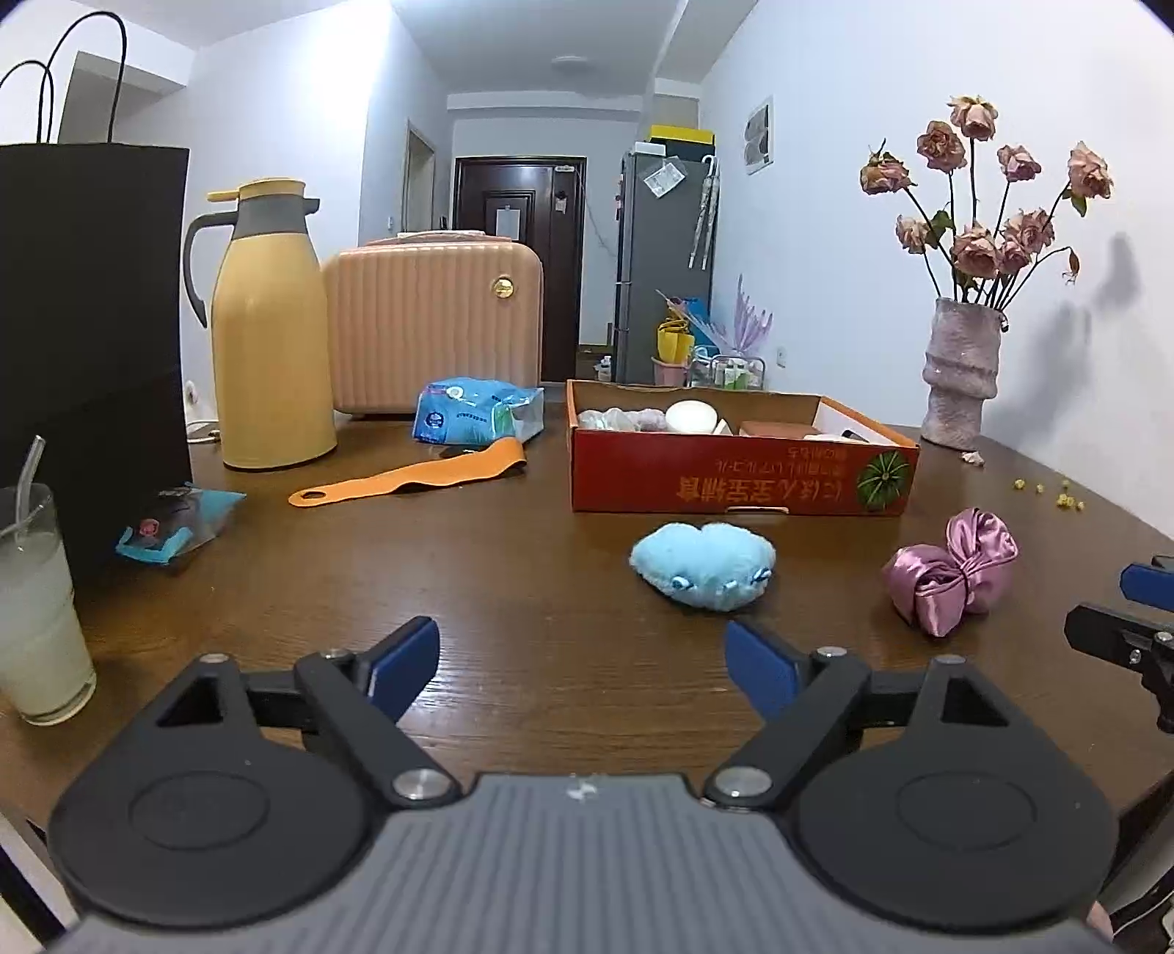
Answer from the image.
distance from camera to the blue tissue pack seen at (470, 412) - 60.0 cm.
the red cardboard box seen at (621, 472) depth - 44.2 cm.
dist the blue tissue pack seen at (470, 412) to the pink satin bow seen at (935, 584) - 48.8 cm.
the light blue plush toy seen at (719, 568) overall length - 8.9 cm.
